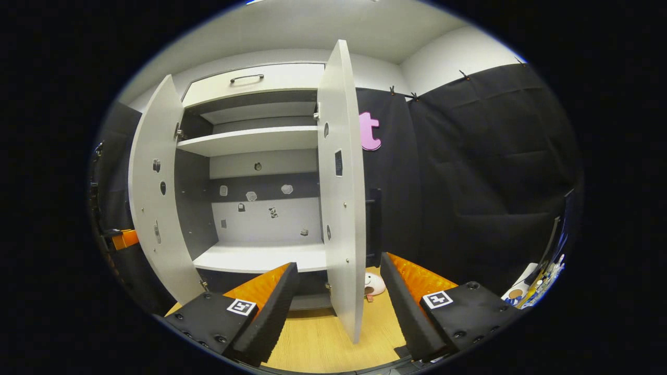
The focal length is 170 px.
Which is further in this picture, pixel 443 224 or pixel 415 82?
pixel 415 82

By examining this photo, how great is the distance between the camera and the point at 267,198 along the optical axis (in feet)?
2.417

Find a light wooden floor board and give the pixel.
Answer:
(312, 343)

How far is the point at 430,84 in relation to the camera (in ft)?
3.654

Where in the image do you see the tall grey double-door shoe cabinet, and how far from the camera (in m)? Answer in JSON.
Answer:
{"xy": [260, 156], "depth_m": 0.715}

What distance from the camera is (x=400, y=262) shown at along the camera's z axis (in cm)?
11.9

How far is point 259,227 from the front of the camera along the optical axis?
72.7 centimetres

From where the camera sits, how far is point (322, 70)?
448 mm

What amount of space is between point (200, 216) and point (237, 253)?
236 millimetres

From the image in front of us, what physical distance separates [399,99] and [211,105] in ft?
4.210

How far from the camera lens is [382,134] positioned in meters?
1.025

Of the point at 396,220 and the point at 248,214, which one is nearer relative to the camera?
the point at 248,214

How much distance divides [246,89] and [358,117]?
454mm

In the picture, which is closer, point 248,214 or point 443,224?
point 248,214

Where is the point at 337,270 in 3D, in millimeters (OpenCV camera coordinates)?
(7, 201, 339)

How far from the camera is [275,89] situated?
0.416 m

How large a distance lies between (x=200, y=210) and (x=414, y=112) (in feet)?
5.196

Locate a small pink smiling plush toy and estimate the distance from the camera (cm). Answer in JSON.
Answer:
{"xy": [374, 285], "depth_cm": 65.7}

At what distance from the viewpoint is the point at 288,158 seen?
0.754 m

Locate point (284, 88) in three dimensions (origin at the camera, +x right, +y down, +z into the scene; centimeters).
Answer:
(-16.1, -37.6, 42.1)
